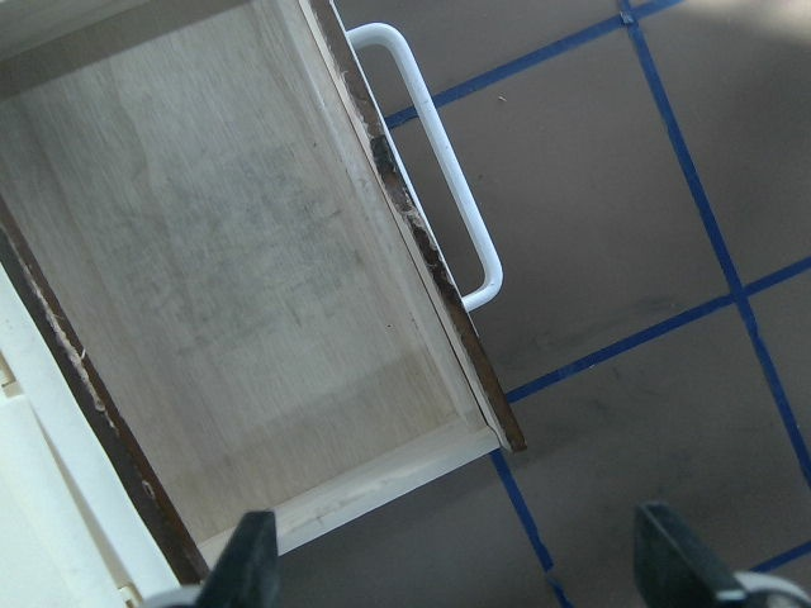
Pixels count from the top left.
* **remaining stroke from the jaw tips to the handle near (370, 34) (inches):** 7
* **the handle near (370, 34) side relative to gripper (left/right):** left
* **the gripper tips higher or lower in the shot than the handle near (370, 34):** lower
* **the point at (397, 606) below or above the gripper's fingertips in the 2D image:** below
